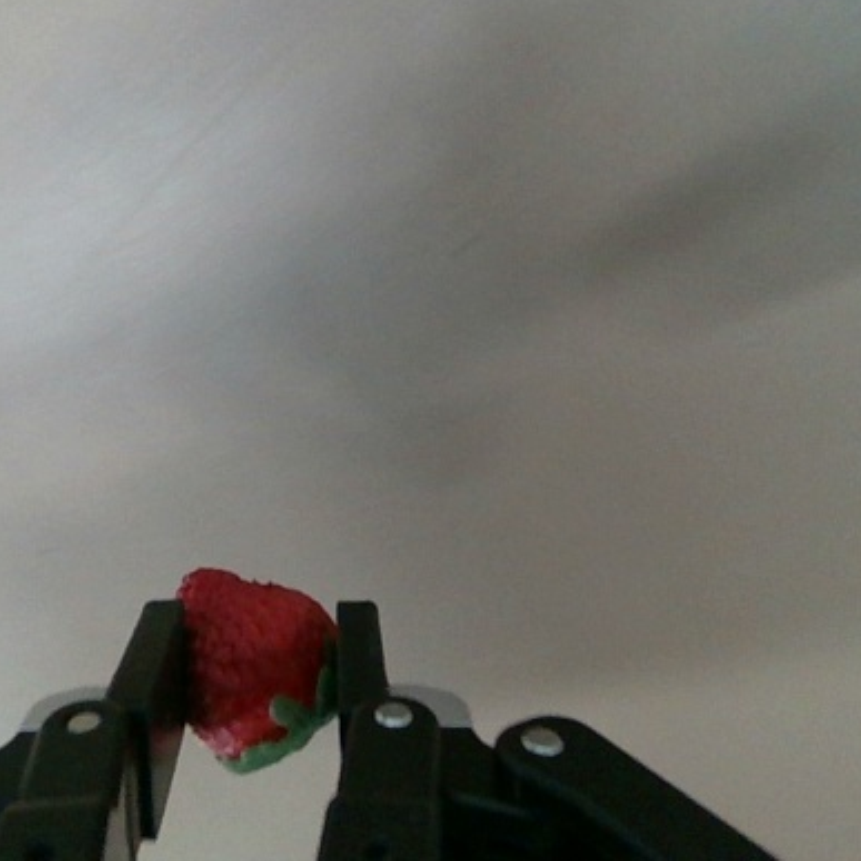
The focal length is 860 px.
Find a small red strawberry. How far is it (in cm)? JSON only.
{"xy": [259, 637], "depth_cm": 14.8}
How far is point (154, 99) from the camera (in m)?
0.24
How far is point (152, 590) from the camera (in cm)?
35.0
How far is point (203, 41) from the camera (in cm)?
23.2
